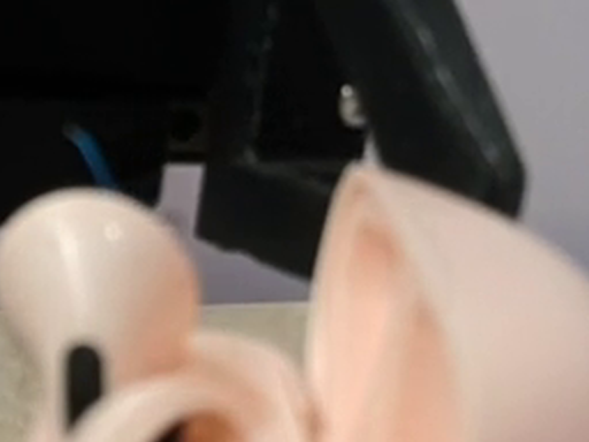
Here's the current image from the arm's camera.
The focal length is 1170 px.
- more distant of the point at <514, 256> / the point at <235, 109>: the point at <235, 109>
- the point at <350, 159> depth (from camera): 15.8 cm
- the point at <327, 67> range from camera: 15.1 cm
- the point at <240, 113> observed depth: 15.9 cm
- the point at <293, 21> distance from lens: 14.8 cm
